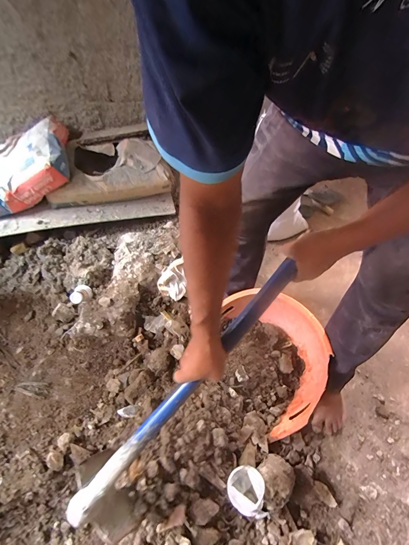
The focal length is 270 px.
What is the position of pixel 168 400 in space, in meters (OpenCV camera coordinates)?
(-0.070, 0.249, 0.522)

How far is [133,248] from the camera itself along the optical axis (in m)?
1.116

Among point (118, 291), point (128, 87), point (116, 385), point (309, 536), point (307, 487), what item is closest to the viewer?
point (309, 536)

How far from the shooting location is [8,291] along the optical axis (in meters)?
1.114

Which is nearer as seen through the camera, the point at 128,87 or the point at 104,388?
the point at 104,388

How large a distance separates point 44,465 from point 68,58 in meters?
1.401

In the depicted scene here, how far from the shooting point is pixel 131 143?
1.205 m

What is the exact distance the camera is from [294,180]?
0.570 metres

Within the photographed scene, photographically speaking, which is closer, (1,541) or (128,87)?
(1,541)

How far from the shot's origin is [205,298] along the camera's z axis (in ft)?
1.350

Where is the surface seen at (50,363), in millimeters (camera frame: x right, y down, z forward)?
(-509, 300, 888)

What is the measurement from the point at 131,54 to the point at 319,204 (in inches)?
42.49

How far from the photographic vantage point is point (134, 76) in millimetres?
1125

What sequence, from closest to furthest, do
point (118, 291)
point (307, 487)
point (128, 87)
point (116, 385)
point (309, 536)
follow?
point (309, 536)
point (307, 487)
point (116, 385)
point (118, 291)
point (128, 87)

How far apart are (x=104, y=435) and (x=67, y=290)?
0.554m

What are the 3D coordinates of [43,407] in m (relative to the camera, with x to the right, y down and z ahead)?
(-0.493, 0.412, 0.822)

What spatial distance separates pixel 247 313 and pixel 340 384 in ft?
1.730

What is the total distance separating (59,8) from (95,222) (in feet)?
2.426

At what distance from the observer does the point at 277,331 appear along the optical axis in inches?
37.41

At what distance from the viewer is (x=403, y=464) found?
0.767 metres

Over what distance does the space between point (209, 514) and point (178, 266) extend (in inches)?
29.01

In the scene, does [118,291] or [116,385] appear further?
[118,291]

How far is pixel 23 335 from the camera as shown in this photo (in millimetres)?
981
